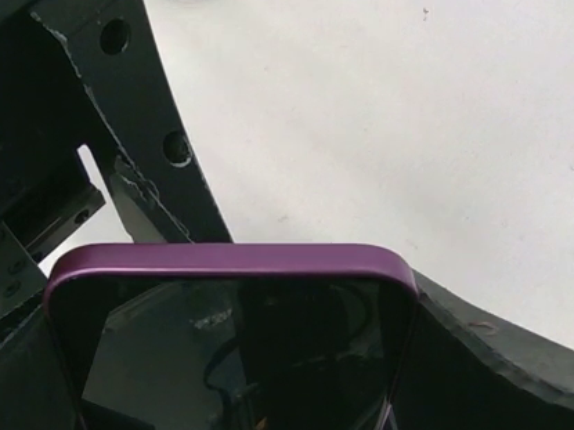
[request] Is the spot at (67, 177) less than 6.8 centimetres away from where the picture was taken?
[reply] no
[request] Is the spot at (90, 22) less than 5 centimetres away from where the picture was taken?
[reply] no
[request] Is the spot at (51, 2) less than 20 centimetres away from where the picture was taken?
[reply] yes
[request] Is the spot at (249, 271) less than 4.8 centimetres away from where the picture was taken?
[reply] no
[request] Is the spot at (141, 367) less than 5 centimetres away from where the picture was taken?
[reply] no
